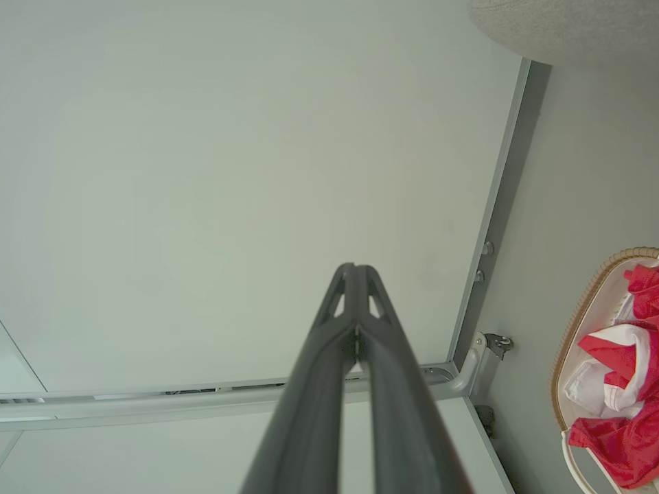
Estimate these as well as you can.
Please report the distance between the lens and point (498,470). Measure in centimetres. approx. 72.1 cm
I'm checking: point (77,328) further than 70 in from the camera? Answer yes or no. no
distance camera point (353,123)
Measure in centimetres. approx. 67.8 cm
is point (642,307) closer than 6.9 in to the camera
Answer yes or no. no
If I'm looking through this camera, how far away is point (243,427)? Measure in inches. approx. 32.4 in
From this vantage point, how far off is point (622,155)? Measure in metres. approx. 0.507 m
